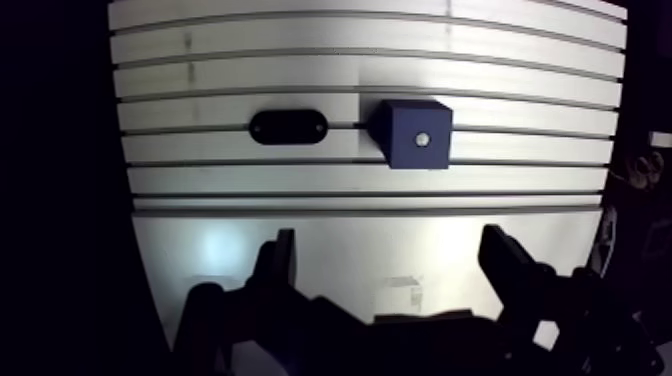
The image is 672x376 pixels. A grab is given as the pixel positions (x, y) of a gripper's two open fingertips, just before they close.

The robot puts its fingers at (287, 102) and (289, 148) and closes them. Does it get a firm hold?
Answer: Yes

